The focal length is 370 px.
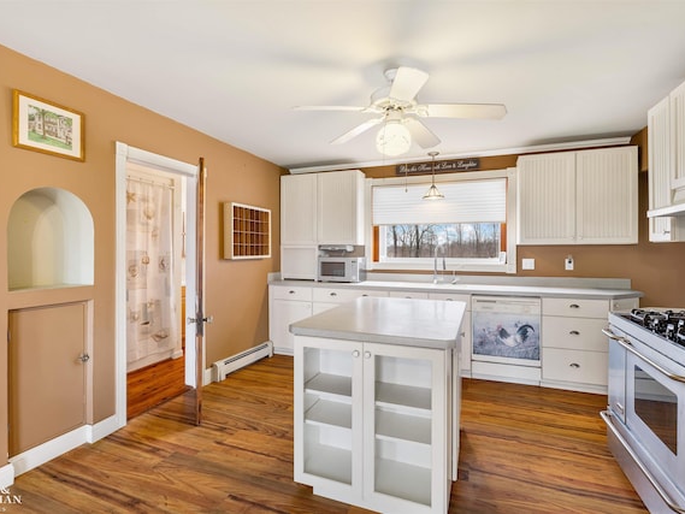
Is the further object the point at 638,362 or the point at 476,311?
the point at 476,311

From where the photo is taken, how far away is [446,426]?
5.52 ft

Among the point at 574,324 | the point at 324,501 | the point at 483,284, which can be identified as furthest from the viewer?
the point at 483,284

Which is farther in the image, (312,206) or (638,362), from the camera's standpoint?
(312,206)

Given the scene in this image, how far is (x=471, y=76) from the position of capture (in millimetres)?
2375

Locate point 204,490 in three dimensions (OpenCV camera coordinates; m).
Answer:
(-0.78, 1.31, 2.02)

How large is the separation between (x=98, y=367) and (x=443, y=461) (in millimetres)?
2340

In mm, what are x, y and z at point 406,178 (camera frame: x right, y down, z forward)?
(784, -969, 4548)

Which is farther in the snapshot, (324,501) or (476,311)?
(476,311)

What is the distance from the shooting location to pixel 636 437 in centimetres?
205

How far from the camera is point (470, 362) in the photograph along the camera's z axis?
3780mm

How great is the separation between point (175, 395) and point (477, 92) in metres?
3.57

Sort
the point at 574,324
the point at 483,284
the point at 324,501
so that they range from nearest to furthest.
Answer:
1. the point at 324,501
2. the point at 574,324
3. the point at 483,284

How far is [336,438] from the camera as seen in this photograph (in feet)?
6.69

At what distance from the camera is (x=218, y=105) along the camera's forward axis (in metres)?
2.83

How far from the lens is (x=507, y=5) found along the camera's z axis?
1699 millimetres

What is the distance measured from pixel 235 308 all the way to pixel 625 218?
398cm

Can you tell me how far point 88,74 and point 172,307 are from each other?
112 inches

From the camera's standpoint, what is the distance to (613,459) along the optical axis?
239cm

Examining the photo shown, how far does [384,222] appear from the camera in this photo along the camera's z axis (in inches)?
185

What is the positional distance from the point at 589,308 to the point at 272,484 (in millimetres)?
3064

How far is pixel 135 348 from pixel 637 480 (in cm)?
435

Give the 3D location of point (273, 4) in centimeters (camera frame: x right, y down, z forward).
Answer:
(-32, -117, 168)
